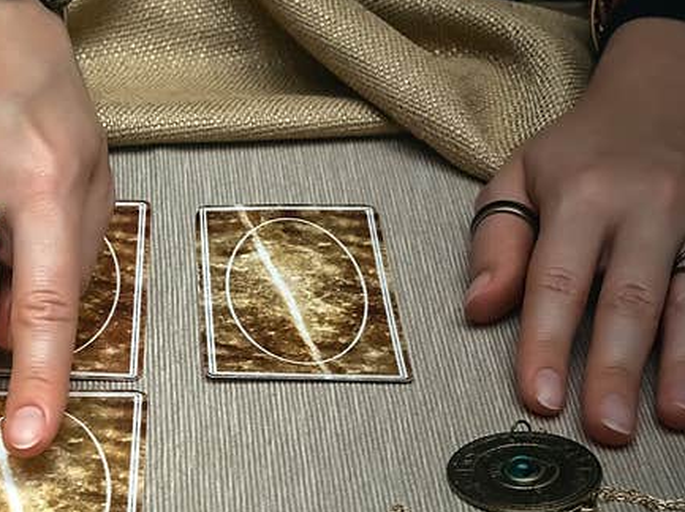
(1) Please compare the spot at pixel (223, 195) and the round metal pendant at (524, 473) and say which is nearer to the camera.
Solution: Comparing the spot at pixel (223, 195) and the round metal pendant at (524, 473), the smaller distance from the camera belongs to the round metal pendant at (524, 473).
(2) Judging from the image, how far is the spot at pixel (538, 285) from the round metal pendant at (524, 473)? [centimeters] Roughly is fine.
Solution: Straight-line distance, the spot at pixel (538, 285) to the round metal pendant at (524, 473): 8 cm.
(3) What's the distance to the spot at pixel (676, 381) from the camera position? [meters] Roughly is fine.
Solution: The estimated depth of the spot at pixel (676, 381) from the camera is 0.73 m.
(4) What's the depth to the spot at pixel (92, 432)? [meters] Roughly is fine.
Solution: Relative to the camera, the spot at pixel (92, 432) sits at a depth of 0.73 m.
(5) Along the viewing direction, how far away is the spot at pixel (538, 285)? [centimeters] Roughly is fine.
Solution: From the viewpoint of this photo, the spot at pixel (538, 285) is 76 cm away.
